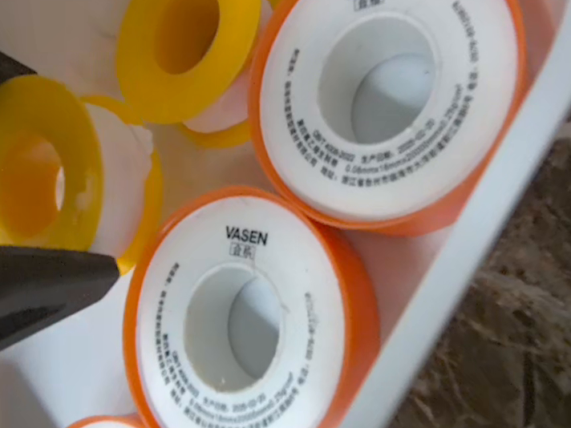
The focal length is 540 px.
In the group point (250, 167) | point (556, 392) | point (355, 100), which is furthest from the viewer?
point (250, 167)

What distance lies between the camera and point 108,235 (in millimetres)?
151

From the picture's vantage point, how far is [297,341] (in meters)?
0.136

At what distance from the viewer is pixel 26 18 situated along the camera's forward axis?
17.2cm

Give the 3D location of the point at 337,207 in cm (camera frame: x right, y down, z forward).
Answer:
(1.3, -0.1, 13.6)

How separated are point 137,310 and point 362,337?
6.9cm

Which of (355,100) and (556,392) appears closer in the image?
(556,392)

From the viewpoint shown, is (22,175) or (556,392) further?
(22,175)

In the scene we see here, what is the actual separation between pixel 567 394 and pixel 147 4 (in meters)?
0.161

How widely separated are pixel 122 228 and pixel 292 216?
50 mm

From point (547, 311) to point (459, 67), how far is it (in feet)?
0.196

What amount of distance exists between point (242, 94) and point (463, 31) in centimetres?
6.5

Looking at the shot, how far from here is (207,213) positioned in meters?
0.155

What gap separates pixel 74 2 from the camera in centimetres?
18.0

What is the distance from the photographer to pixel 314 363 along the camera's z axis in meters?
0.132

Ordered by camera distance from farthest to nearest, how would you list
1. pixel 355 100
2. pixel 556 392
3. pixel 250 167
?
pixel 250 167 → pixel 355 100 → pixel 556 392

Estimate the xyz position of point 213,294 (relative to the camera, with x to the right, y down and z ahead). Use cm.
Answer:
(-2.0, 2.2, 15.6)

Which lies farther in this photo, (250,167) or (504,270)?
(250,167)

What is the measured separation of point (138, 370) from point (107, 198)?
0.158 ft

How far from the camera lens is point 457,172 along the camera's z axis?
0.122 m

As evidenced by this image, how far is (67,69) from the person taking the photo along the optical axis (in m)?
0.187

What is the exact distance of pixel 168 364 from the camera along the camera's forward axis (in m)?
0.153

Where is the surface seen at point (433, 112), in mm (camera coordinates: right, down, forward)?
(35, -22, 127)
